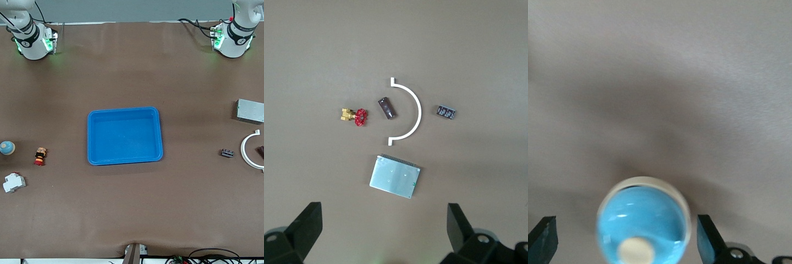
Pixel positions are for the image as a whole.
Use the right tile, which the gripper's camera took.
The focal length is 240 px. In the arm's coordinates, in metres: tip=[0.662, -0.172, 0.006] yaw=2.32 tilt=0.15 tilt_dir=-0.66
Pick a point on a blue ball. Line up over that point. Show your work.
Blue ball: pixel (642, 232)
Where the gripper would land: (626, 219)
Gap right in the image ≈ 0.015 m
Gap up in the image ≈ 0.005 m (measured in the arm's xy plane; from this camera angle, the point appears below the landing spot)
Image right, in the arm's axes = (cos(yaw), sin(yaw)) = (cos(2.32), sin(2.32)) = (-0.681, 0.732)
Image up, in the arm's axes = (-sin(yaw), cos(yaw)) = (-0.732, -0.681)
Move = gap right × image right + gap up × image up = 0.015 × (-0.681, 0.732) + 0.005 × (-0.732, -0.681) = (-0.014, 0.008) m
Target = tip + move = (0.662, -0.172) + (-0.014, 0.008) = (0.648, -0.164) m
Length of the move = √((-0.014)² + 0.008²) = 0.016 m
Lined up to begin with (within 0.02 m)? 0.016 < 0.02, so yes
